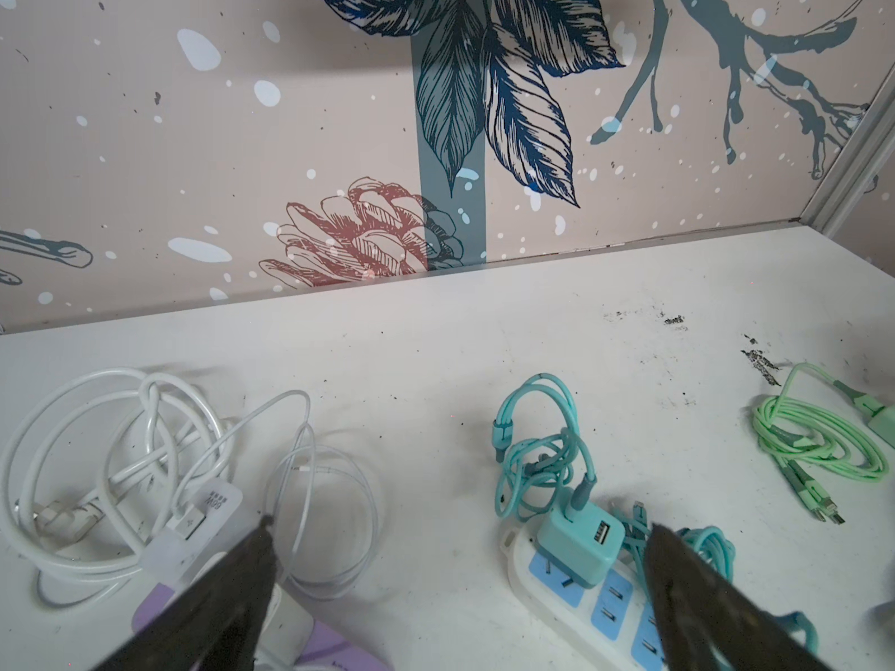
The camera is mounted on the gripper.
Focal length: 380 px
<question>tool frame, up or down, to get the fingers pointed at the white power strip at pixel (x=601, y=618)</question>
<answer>down</answer>
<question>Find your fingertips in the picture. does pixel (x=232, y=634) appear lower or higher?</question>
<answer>lower</answer>
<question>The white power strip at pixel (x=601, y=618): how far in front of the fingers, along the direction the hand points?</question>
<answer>about 6.3 centimetres</answer>
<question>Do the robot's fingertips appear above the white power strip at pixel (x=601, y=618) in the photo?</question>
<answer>yes</answer>
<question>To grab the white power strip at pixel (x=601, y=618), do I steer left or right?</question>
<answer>right</answer>
